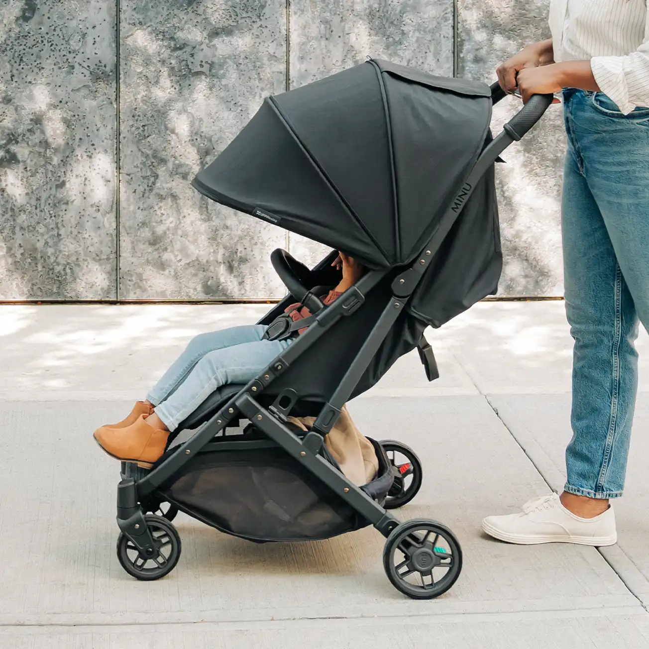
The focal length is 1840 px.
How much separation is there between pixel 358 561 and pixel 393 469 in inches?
20.3

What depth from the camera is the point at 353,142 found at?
16.7 feet

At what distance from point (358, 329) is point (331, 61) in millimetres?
6484

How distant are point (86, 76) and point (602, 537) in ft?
21.0

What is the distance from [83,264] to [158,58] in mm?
1402

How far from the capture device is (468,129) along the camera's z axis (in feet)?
16.9

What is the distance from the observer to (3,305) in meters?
11.8

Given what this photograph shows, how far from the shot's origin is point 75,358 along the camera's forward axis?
9.74 metres

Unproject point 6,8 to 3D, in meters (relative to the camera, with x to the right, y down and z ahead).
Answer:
(-1.96, -1.94, 11.33)

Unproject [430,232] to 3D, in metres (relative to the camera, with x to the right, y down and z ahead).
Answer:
(0.30, -0.26, 5.19)

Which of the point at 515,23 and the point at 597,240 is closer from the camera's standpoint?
the point at 597,240

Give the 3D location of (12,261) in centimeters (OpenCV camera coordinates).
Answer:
(-199, -40, 1175)

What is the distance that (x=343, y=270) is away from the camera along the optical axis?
5.69 m

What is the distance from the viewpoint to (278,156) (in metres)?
5.11

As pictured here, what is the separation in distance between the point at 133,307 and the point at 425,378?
3109 millimetres

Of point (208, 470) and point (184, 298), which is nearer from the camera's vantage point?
point (208, 470)

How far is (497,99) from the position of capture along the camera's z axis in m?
6.16

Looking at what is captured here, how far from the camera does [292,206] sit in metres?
5.06

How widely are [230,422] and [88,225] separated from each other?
6558 mm

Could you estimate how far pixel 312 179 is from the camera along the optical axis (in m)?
5.07
